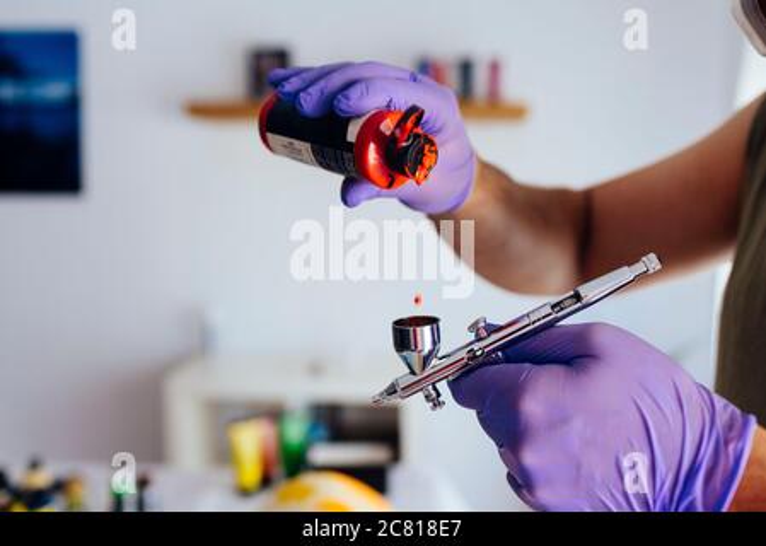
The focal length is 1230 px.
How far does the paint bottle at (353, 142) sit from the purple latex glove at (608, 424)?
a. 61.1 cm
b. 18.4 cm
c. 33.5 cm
b.
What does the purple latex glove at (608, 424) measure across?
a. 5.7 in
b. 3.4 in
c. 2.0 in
b.
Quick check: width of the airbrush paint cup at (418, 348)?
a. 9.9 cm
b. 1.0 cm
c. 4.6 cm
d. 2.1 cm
d.
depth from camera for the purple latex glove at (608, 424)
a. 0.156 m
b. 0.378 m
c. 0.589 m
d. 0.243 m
c.
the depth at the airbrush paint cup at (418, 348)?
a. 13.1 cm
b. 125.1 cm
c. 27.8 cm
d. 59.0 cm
d.
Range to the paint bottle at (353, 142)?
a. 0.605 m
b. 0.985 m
a.
